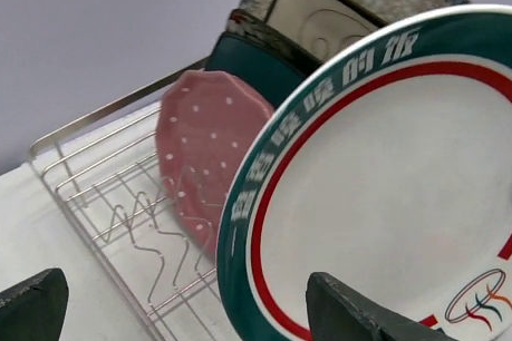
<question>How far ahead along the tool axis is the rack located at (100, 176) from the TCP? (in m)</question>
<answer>0.32 m</answer>
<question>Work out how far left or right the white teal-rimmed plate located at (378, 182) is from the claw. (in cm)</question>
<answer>10 cm to the right</answer>
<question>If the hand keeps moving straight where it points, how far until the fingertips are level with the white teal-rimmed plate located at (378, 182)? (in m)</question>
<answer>0.08 m</answer>
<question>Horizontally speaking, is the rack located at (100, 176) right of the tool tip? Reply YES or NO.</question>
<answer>NO</answer>
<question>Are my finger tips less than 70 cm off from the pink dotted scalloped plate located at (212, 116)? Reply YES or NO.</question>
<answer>YES</answer>
